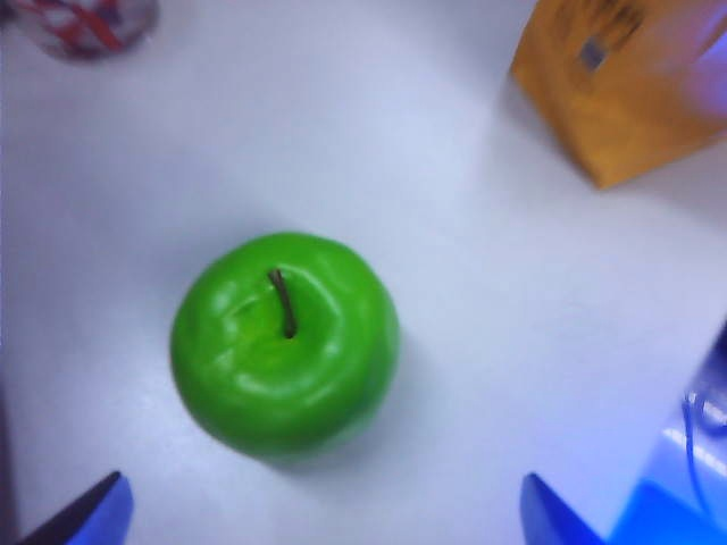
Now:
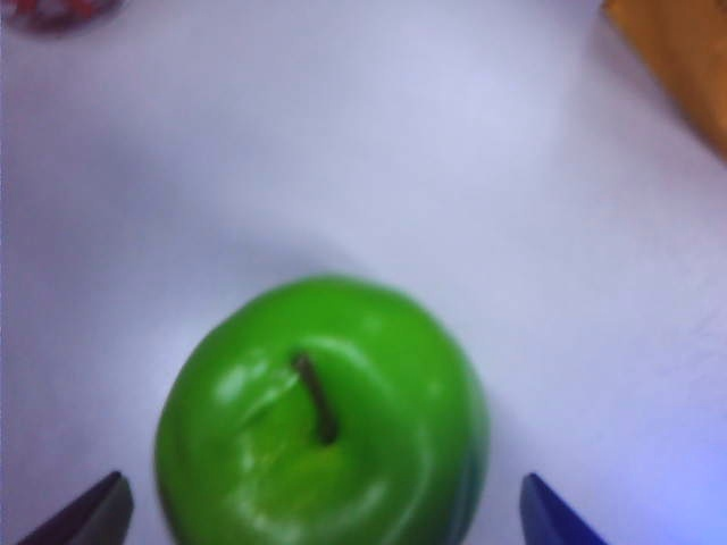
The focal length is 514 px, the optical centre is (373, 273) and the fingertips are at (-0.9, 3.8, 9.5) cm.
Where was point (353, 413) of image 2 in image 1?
[308, 313]
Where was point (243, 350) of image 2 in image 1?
[236, 270]
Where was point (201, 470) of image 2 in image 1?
[204, 340]
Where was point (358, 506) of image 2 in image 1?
[306, 371]
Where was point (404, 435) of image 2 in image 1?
[340, 331]
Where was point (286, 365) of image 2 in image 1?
[265, 278]
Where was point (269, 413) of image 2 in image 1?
[252, 309]
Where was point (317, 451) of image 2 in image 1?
[281, 340]
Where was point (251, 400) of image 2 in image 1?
[240, 298]
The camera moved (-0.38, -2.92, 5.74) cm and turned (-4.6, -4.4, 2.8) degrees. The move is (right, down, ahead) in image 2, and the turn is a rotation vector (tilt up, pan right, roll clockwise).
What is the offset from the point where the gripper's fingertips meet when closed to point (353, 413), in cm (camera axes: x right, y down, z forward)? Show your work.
In image 1: (308, 313)
Lens distortion: small
Corrected for the turn = (308, 313) rotated by (4.6, 4.4, -2.8) degrees = (349, 274)
Disparity in y = 274 − 413 = -139 px
Pixels from centre = 274 − 273 = 1 px
Depth = (focal length × move down − pixels from centre × move ahead) ÷ disparity = (514 × (-2.92) − 1 × 5.74) ÷ (-139) = (-1500.88 − 5.74) ÷ (-139) = -1506.62 ÷ (-139) = 10.8 cm
Right of the camera = (x − centre x) × depth ÷ focal length = (353 − 373) × 10.8 ÷ 514 = -0.4 cm
Down from the camera = (y − centre y) × depth ÷ focal length = (413 − 273) × 10.8 ÷ 514 = 2.9 cm
Offset = (right, down, depth) − fingertips = (-0.4, 2.9, 10.8) − (-0.9, 3.8, 9.5) = (0.5, -0.9, 1.3) cm
Between the fingers? no
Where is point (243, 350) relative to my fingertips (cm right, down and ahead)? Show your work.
In image 1: (236, 270)
Lens distortion: small
Corrected for the turn = (236, 270) rotated by (4.6, 4.4, -2.8) degrees = (276, 235)
Disparity in y = 235 − 350 = -115 px
Pixels from centre = 235 − 273 = -38 px
Depth = (focal length × move down − pixels from centre × move ahead) ÷ disparity = (514 × (-2.92) − (-38) × 5.74) ÷ (-115) = (-1500.88 − (-218.12)) ÷ (-115) = -1282.76 ÷ (-115) = 11.2 cm
Right of the camera = (x − centre x) × depth ÷ focal length = (243 − 373) × 11.2 ÷ 514 = -2.8 cm
Down from the camera = (y − centre y) × depth ÷ focal length = (350 − 273) × 11.2 ÷ 514 = 1.7 cm
Offset = (right, down, depth) − fingertips = (-2.8, 1.7, 11.2) − (-0.9, 3.8, 9.5) = (-1.9, -2.1, 1.7) cm
Between the fingers? no
